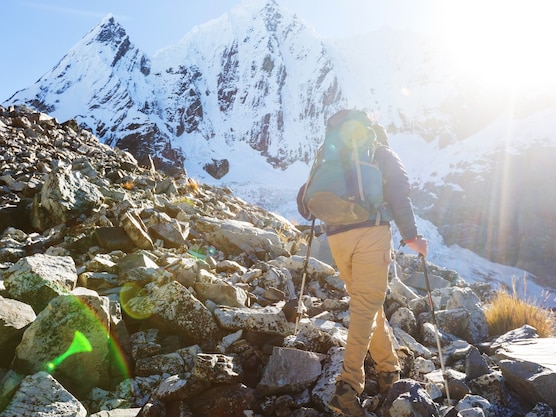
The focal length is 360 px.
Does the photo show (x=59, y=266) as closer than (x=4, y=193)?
Yes

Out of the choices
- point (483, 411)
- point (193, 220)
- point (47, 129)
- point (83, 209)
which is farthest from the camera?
point (47, 129)

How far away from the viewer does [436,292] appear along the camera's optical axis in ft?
22.0

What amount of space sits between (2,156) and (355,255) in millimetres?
12116

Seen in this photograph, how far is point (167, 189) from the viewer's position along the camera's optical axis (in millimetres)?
10441

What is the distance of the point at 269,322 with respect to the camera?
3614mm

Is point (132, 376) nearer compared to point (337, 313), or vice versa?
point (132, 376)

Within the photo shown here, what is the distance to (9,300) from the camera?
3.04m

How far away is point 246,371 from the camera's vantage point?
3191 mm

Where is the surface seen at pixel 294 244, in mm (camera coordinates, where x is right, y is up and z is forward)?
(380, -833, 8342)

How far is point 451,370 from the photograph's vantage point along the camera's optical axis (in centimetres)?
356

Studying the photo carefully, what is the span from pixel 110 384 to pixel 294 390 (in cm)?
151

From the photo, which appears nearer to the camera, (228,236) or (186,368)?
(186,368)

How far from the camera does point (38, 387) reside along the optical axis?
2368 millimetres

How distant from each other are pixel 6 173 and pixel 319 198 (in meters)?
9.14

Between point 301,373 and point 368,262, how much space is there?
42.5 inches

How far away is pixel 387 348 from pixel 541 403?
47.2 inches

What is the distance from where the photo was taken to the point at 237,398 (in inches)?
107

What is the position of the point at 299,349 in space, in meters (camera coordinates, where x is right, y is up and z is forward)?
(0.19, -1.28, 3.28)

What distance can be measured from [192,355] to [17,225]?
506cm

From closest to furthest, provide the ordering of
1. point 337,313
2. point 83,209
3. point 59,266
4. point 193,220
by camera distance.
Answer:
point 59,266, point 337,313, point 83,209, point 193,220

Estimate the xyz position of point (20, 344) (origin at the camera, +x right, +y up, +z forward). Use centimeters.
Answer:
(-194, -103, 270)

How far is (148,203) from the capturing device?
26.1ft
